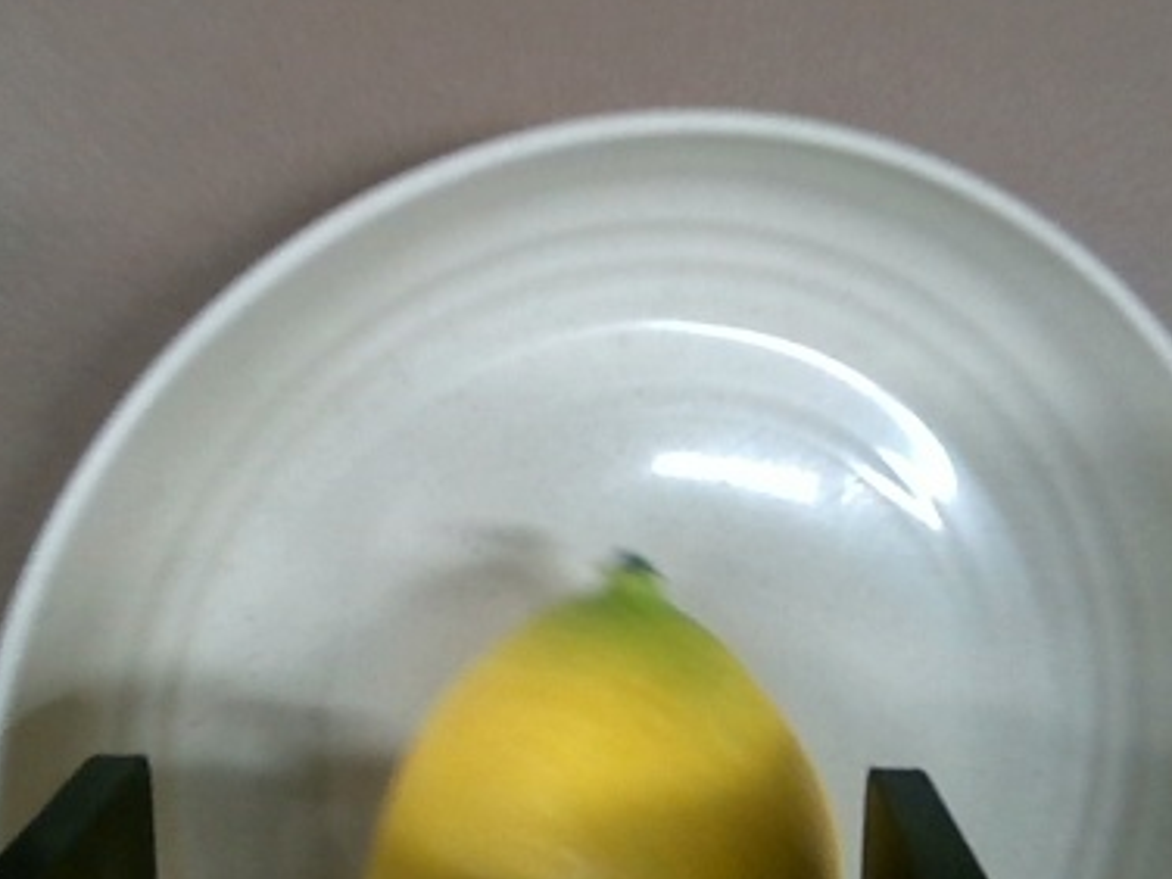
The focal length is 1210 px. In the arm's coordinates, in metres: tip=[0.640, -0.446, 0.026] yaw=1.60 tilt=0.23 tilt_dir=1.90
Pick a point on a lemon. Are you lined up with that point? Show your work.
Lemon: at (606, 871)
Going straight down, the gripper lands at: (510, 825)
Offset right in the picture ≈ 0.006 m
Offset up in the picture ≈ 0.006 m (as if seen from straight overhead; perspective puts the point's pixel below the landing spot)
Picture right, in the arm's axes = (cos(yaw), sin(yaw)) = (cos(1.60), sin(1.60)) = (-0.029, 1.000)
Picture up, in the arm's axes = (-sin(yaw), cos(yaw)) = (-1.000, -0.029)
Move = offset right × picture right + offset up × picture up = 0.006 × (-0.029, 1.000) + 0.006 × (-1.000, -0.029) = (-0.006, 0.006) m
New position = tip + move = (0.640, -0.446) + (-0.006, 0.006) = (0.634, -0.440) m
Distance to move = √((-0.006)² + 0.006²) = 0.008 m
Lined up (within 0.02 m)? 0.008 < 0.02, so yes
